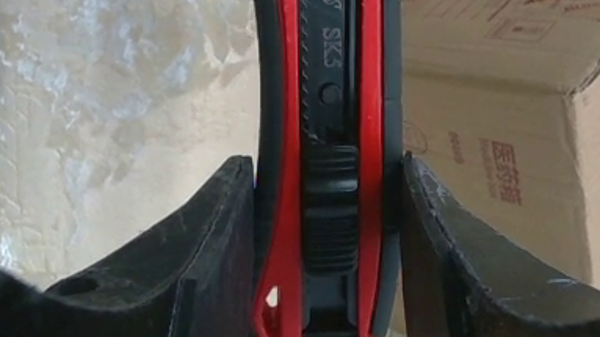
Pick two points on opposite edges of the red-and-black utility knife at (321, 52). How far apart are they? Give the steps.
Actual size ~ 3.0 cm
Endpoints: (261, 53), (400, 51)
Size in pixels = sqrt((400 - 261)**2 + (53 - 51)**2) = 139 px
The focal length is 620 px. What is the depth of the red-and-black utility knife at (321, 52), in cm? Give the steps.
Depth = focal length * actual size / size in pixels = 620 * 3.0 / 139 = 13.4 cm
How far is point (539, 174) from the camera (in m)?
0.290
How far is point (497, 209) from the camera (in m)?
0.322
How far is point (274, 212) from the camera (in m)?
0.103
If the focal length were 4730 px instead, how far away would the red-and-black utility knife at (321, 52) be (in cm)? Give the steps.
Depth = focal length * actual size / size in pixels = 4730 * 3.0 / 139 = 102.1 cm
